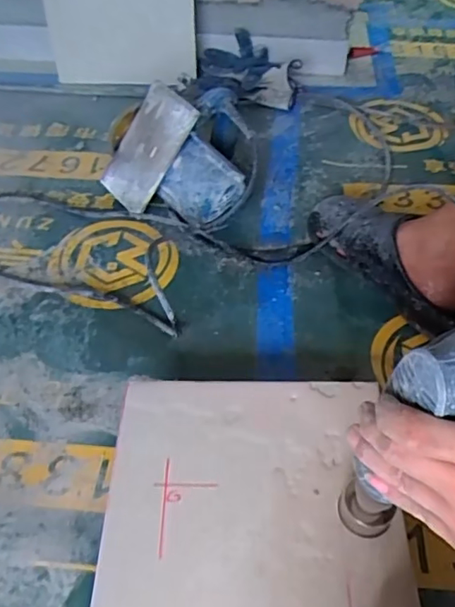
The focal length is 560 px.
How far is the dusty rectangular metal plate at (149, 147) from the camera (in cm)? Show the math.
Endpoints: (179, 94), (120, 203)
Actual span ≈ 16.9 cm
Span in the image = √((179 − 120)² + (203 − 94)²) = 124 px
Depth = focal length × actual span / span in the image = 560 × 16.9 / 124 = 76.3 cm
